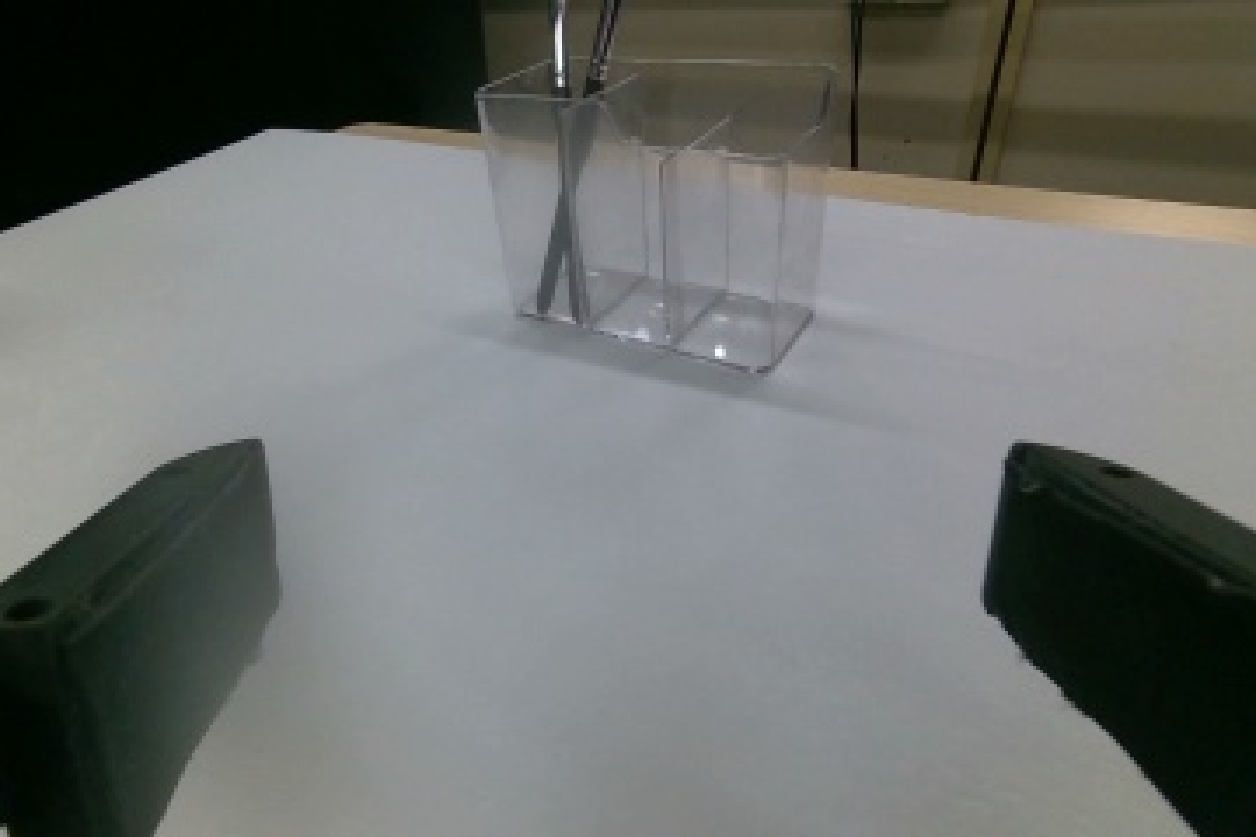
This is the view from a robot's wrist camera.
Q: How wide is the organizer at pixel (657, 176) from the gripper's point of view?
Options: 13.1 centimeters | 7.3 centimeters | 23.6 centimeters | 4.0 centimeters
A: 13.1 centimeters
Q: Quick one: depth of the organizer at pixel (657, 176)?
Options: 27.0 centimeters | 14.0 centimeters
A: 27.0 centimeters
